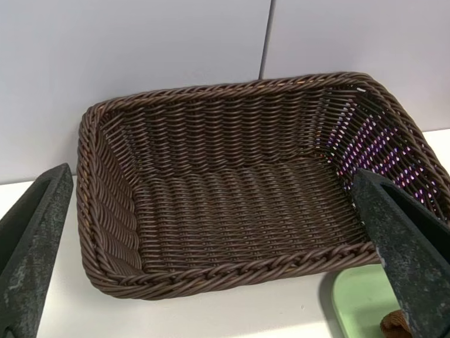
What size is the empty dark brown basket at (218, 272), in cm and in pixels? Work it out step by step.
True size ~ 29.8 cm
Edges: (77, 209), (432, 149)
Size in pixels = sqrt((432 - 77)**2 + (209 - 149)**2) = 360 px
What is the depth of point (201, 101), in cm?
36.7
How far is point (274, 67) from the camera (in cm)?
36.4
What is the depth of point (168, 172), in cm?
42.1
